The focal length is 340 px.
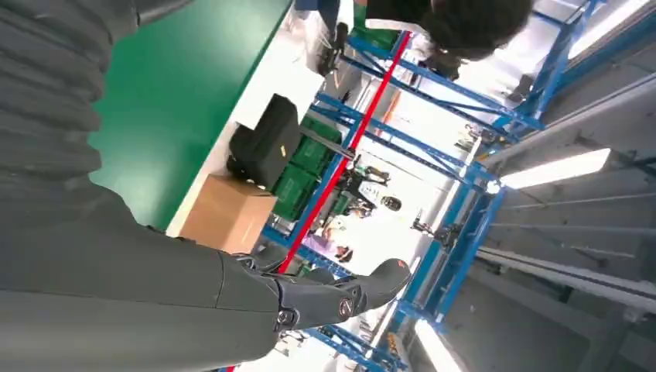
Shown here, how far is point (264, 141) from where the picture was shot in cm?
89.3

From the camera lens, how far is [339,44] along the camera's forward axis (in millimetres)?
1126

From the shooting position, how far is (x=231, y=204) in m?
0.866

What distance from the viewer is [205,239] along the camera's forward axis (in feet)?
2.888

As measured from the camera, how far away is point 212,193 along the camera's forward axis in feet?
2.877

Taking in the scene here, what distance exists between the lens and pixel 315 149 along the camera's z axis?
260.7 centimetres
